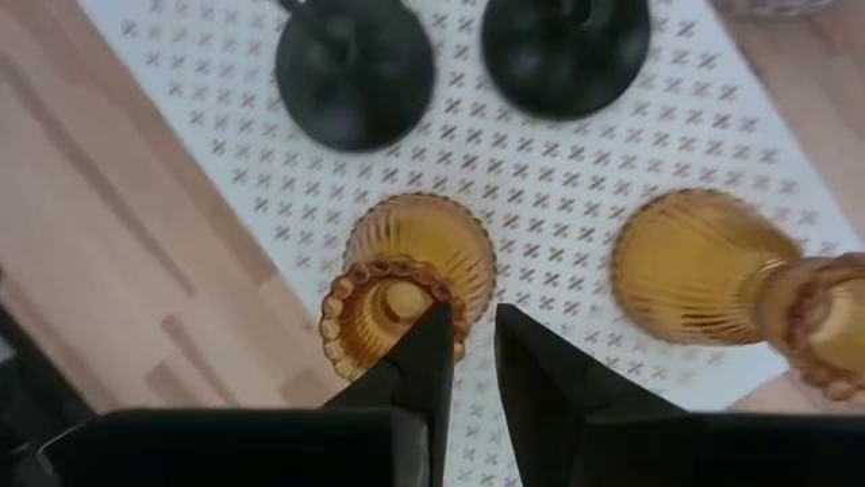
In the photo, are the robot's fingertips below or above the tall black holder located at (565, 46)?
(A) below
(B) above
(A)
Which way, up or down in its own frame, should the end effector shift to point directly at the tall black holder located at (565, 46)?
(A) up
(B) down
(A)
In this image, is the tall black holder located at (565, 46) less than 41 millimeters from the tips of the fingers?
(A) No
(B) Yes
(A)
